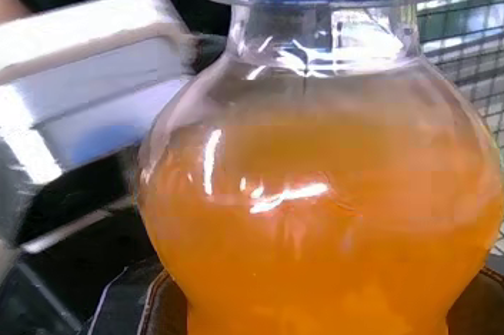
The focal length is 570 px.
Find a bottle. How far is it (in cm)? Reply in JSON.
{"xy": [323, 181], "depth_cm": 7.1}
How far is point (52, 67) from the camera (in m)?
0.10
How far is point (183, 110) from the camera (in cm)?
8.7
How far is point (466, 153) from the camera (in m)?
0.08
